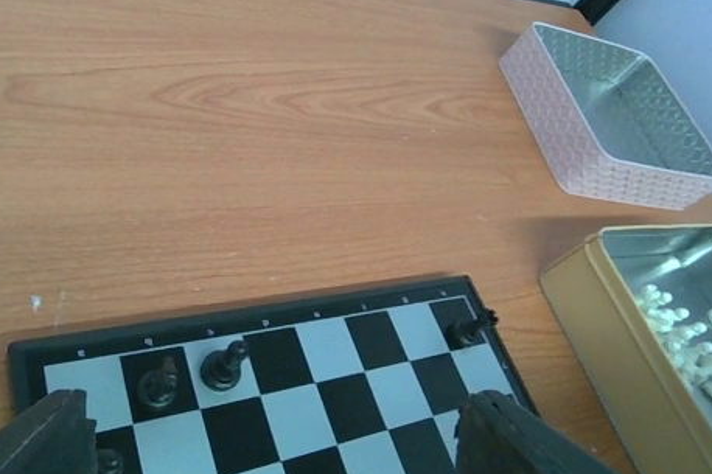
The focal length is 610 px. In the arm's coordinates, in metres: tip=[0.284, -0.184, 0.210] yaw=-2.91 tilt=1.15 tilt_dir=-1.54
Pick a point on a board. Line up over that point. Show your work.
Board: at (313, 470)
Going straight down, the gripper lands: below the picture
Gap right in the picture ≈ 0.096 m
Gap up in the picture ≈ 0.049 m
Picture right, in the arm's axes = (cos(yaw), sin(yaw)) = (cos(-2.91), sin(-2.91)) = (-0.973, -0.230)
Picture up, in the arm's axes = (-sin(yaw), cos(yaw)) = (0.230, -0.973)
Move = gap right * picture right + gap up * picture up = 0.096 * (-0.973, -0.230) + 0.049 * (0.230, -0.973) = (-0.082, -0.070) m
New position = tip + move = (0.284, -0.184) + (-0.082, -0.070) = (0.202, -0.254) m
Distance to move = sqrt((-0.082)^2 + (-0.070)^2) = 0.108 m
Lined up already (within 0.02 m)? 0.108 >= 0.02, so no
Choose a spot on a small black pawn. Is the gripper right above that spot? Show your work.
Small black pawn: at (223, 365)
Going straight down, the gripper lands: below the picture
Gap right in the picture ≈ 0.044 m
Gap up in the picture ≈ 0.087 m
Picture right, in the arm's axes = (cos(yaw), sin(yaw)) = (cos(-2.91), sin(-2.91)) = (-0.973, -0.230)
Picture up, in the arm's axes = (-sin(yaw), cos(yaw)) = (0.230, -0.973)
Move = gap right * picture right + gap up * picture up = 0.044 * (-0.973, -0.230) + 0.087 * (0.230, -0.973) = (-0.023, -0.095) m
New position = tip + move = (0.284, -0.184) + (-0.023, -0.095) = (0.261, -0.279) m
Distance to move = sqrt((-0.023)^2 + (-0.095)^2) = 0.098 m
Lined up (within 0.02 m)? 0.098 >= 0.02, so no
